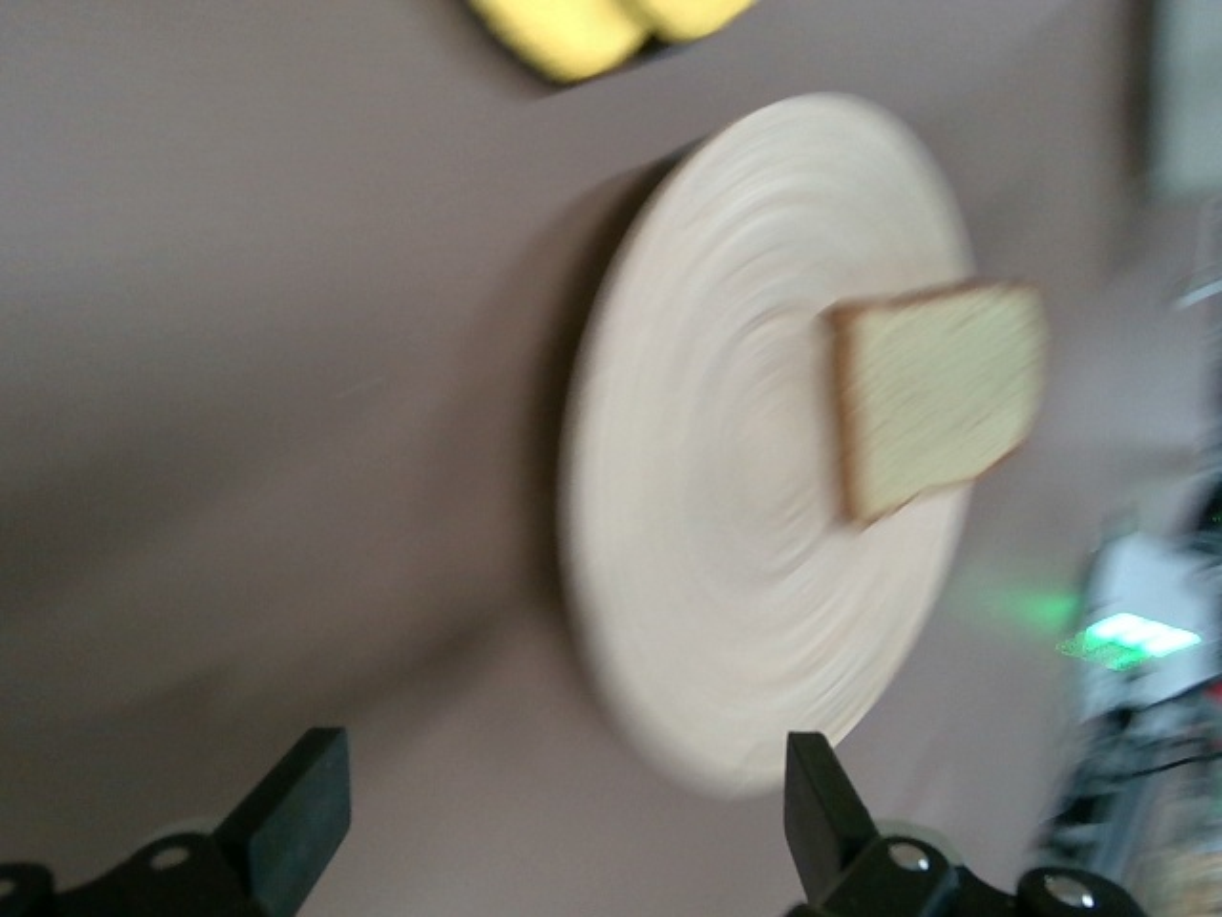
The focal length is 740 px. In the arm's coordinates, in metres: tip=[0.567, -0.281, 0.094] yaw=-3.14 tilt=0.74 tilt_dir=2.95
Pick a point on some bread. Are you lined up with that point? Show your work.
Bread: at (940, 367)
Going straight down, the gripper lands at: (386, 621)
Offset right in the picture ≈ 0.309 m
Offset up in the picture ≈ 0.060 m
Picture right, in the arm's axes = (cos(yaw), sin(yaw)) = (cos(-3.14), sin(-3.14)) = (-1.000, -0.002)
Picture up, in the arm's axes = (-sin(yaw), cos(yaw)) = (0.002, -1.000)
Move = offset right × picture right + offset up × picture up = 0.309 × (-1.000, -0.002) + 0.060 × (0.002, -1.000) = (-0.309, -0.061) m
New position = tip + move = (0.567, -0.281) + (-0.309, -0.061) = (0.258, -0.342) m
Length of the move = √((-0.309)² + (-0.061)²) = 0.315 m
Lined up (within 0.02 m)? 0.315 ≥ 0.02, so no
